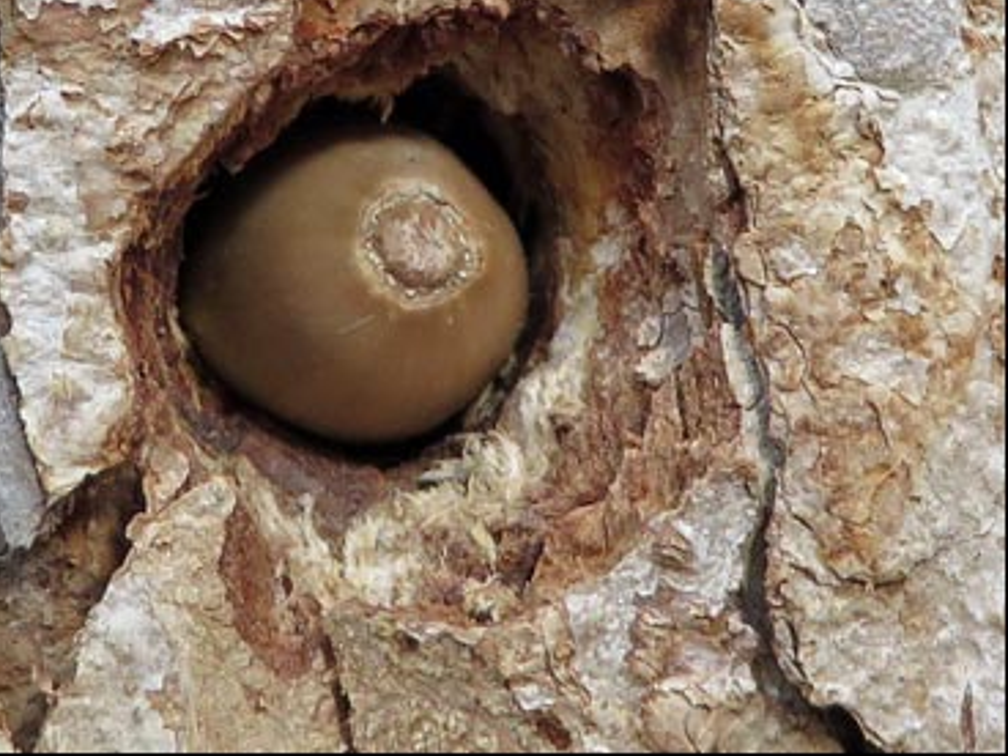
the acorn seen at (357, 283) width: 1.6 centimeters.
